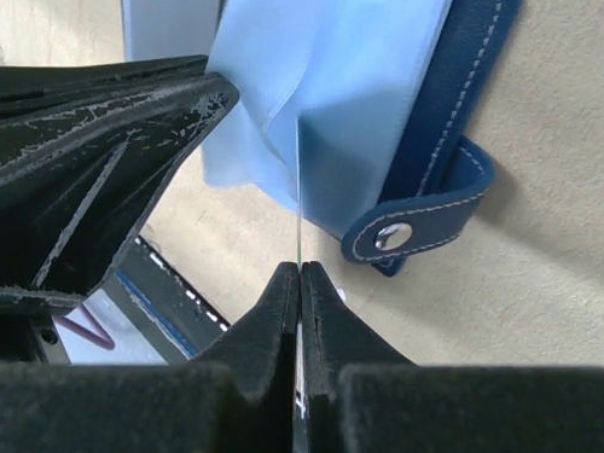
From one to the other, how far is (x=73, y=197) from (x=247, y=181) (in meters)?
0.07

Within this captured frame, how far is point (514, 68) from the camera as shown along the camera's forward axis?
0.410 ft

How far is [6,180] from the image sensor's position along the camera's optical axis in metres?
0.12

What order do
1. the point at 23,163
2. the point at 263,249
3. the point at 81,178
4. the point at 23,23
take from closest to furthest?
the point at 23,163 < the point at 81,178 < the point at 263,249 < the point at 23,23

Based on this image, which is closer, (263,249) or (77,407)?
(77,407)

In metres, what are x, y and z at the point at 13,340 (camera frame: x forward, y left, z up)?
(0.146, 0.080, -0.032)

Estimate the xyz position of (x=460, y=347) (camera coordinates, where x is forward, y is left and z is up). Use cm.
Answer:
(18.3, -5.5, -4.2)

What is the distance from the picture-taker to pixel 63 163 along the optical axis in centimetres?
13.2

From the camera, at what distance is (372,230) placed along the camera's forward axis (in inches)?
4.86

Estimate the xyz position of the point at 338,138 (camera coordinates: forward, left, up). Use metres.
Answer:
(0.159, -0.011, 0.027)

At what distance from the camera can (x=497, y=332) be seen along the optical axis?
0.17 m

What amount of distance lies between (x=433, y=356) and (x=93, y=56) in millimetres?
230

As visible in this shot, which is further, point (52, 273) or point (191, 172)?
point (191, 172)

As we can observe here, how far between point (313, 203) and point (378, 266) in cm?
3.2

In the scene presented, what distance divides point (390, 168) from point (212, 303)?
197 millimetres

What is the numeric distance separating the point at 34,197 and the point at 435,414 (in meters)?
0.13

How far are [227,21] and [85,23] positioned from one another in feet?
0.52

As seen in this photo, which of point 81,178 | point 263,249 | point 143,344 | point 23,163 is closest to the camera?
point 23,163

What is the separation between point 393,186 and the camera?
0.509 ft

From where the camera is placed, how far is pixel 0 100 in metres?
0.13

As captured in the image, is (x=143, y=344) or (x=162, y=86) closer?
(x=162, y=86)

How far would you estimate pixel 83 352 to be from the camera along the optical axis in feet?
1.68

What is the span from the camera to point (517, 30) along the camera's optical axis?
4.72 inches
